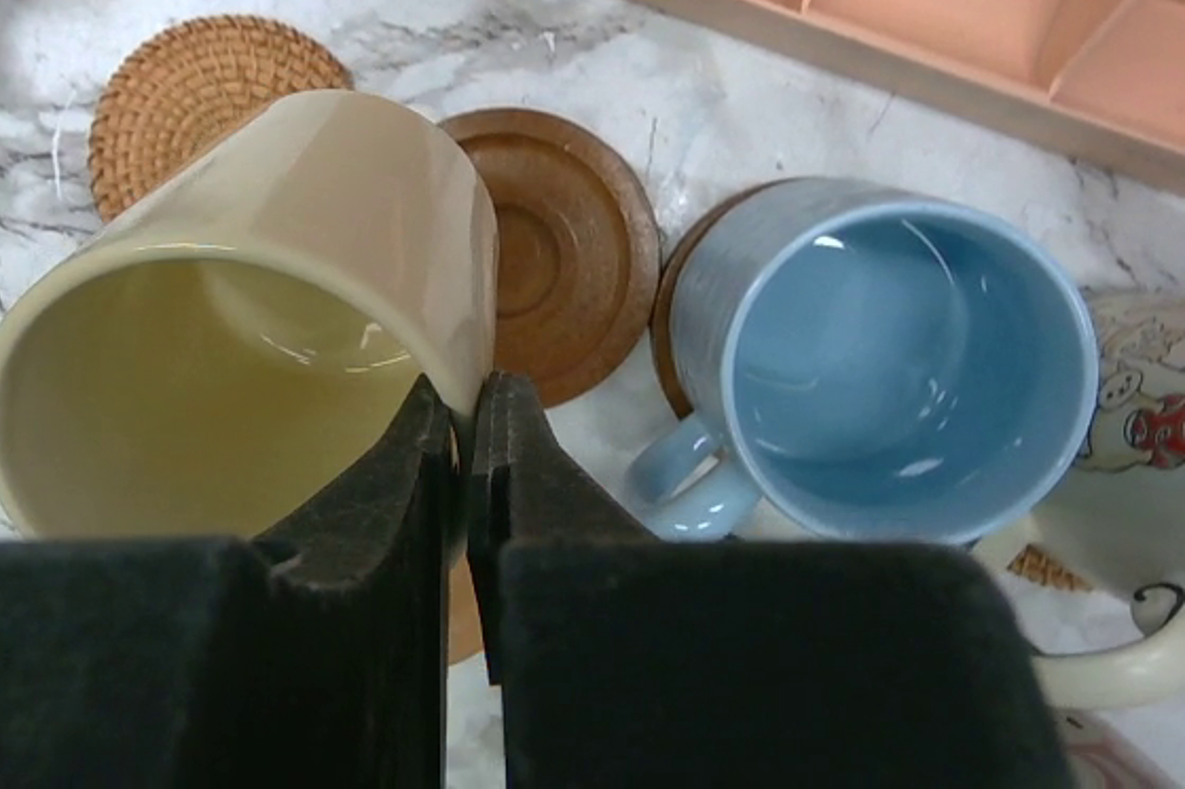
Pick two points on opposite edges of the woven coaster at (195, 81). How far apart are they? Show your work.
Real size ≈ 9.2 cm
Edge pixels: (89, 151), (302, 34)
Size in pixels = sqrt((302 - 89)^2 + (151 - 34)^2) = 243 px
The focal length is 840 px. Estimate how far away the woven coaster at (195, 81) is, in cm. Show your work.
Depth = focal length * real size / size in pixels = 840 * 9.2 / 243 = 31.8 cm
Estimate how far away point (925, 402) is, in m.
0.280
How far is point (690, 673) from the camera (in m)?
0.031
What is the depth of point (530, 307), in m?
0.299
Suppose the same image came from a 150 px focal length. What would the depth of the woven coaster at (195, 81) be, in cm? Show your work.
Depth = focal length * real size / size in pixels = 150 * 9.2 / 243 = 5.7 cm
